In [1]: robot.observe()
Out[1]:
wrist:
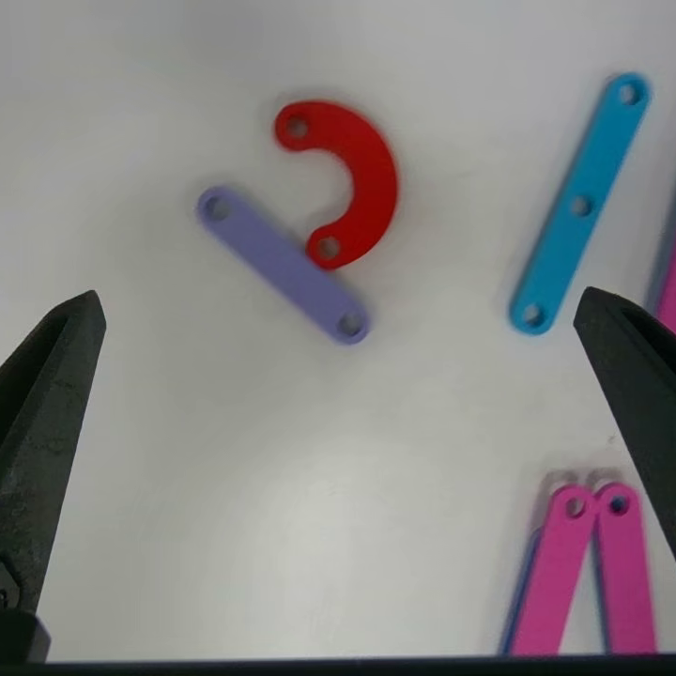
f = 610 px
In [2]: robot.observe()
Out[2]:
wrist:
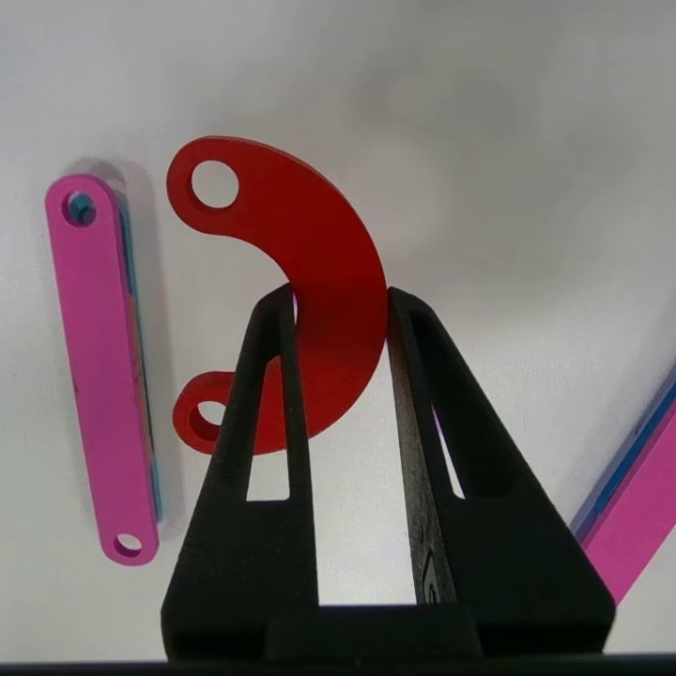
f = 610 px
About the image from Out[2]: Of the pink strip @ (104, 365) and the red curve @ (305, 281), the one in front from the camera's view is the red curve.
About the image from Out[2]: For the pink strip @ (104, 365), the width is 0.022 m.
